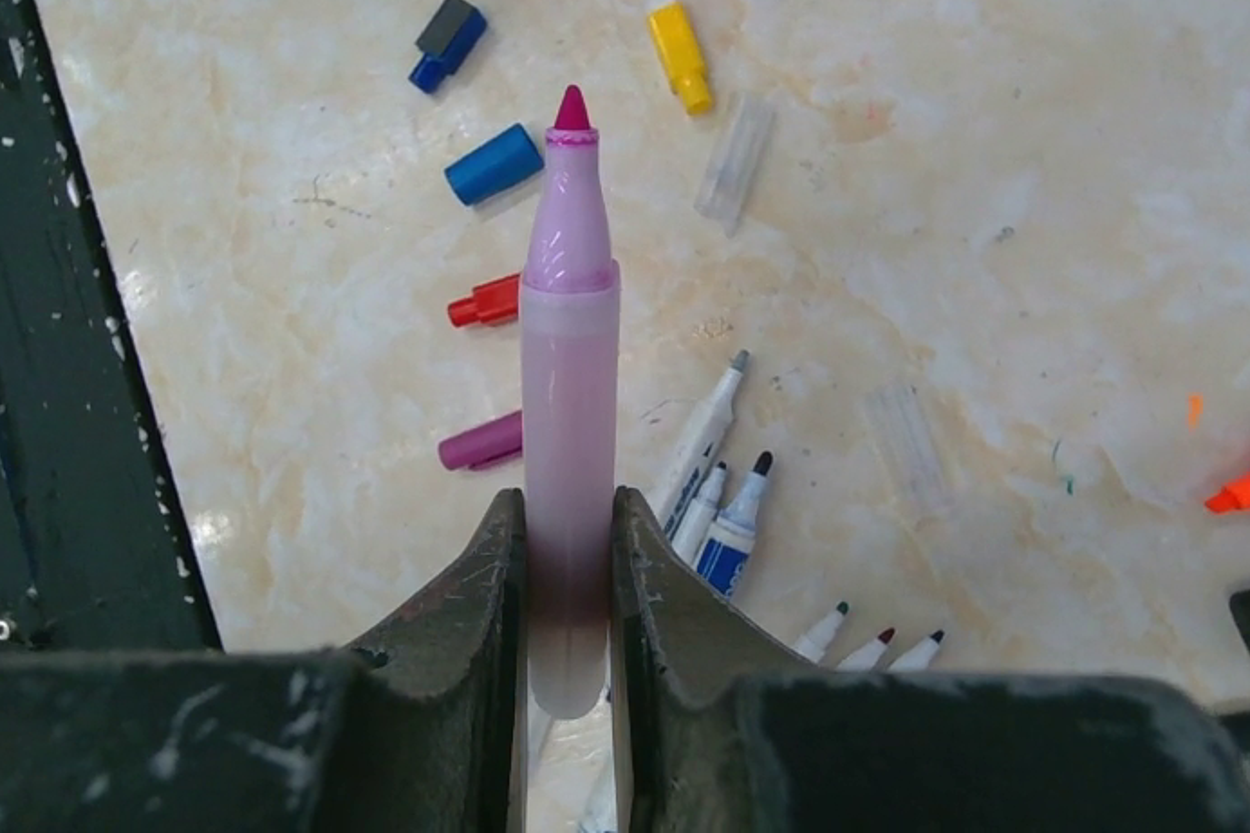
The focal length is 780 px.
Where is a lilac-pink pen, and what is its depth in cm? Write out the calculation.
Location: (571, 291)
Edges: (524, 402), (615, 402)
Size in pixels = 615 − 524 = 91 px
Physical size ≈ 1.3 cm
Distance from the camera = focal length × physical size ÷ size in pixels = 780 × 1.3 ÷ 91 = 11.1 cm
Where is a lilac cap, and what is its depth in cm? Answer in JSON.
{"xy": [481, 445], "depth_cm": 26.2}
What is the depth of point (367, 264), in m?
0.284
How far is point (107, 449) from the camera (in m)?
0.300
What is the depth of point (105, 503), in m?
0.298
